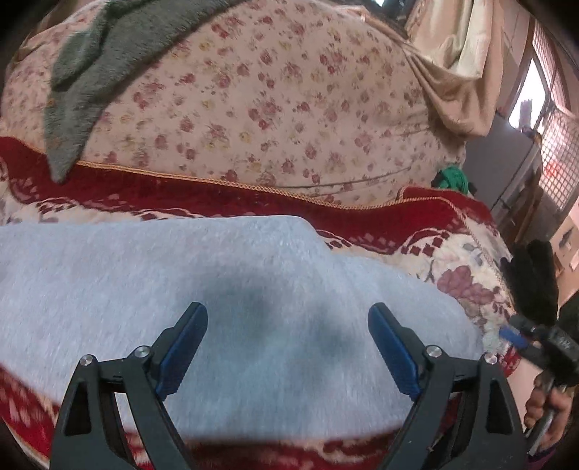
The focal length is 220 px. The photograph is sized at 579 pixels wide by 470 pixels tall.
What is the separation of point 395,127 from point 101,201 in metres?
0.720

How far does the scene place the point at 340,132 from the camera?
463mm

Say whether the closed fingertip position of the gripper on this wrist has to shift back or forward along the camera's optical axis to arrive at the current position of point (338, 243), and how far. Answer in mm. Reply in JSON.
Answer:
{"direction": "forward", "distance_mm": 277}

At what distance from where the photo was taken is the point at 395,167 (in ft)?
1.680

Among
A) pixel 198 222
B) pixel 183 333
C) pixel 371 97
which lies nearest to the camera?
pixel 183 333

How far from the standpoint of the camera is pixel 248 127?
1.274ft

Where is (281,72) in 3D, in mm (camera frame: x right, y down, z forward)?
(-13, -359, 368)

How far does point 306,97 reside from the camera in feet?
1.342

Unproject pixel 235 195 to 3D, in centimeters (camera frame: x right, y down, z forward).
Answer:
(-10.0, -9.1, 41.0)

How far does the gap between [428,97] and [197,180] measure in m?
0.670

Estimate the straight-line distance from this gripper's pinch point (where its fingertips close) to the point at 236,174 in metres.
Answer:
0.338

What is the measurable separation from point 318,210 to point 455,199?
445 millimetres

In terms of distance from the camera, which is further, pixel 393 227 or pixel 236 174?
pixel 393 227

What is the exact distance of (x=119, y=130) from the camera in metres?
0.301

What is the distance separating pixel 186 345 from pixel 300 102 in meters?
0.482

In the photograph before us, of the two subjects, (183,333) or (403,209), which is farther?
(403,209)

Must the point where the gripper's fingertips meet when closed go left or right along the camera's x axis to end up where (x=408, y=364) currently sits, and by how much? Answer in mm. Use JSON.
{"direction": "right", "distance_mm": 47}

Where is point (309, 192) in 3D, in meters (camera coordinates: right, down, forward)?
(0.045, -0.107, 0.465)

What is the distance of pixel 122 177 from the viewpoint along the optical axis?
0.325 meters

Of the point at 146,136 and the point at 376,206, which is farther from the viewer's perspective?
the point at 376,206

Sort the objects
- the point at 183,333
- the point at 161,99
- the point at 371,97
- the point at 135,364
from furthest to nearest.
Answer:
1. the point at 371,97
2. the point at 161,99
3. the point at 183,333
4. the point at 135,364

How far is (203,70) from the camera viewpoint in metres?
0.321

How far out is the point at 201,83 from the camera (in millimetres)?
331

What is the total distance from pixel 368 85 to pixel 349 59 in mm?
82

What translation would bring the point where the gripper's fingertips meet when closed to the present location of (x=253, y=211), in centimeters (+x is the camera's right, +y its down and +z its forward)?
(-6.4, -9.5, 28.2)

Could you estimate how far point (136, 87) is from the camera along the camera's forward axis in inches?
11.44

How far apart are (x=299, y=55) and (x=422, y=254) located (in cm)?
51.9
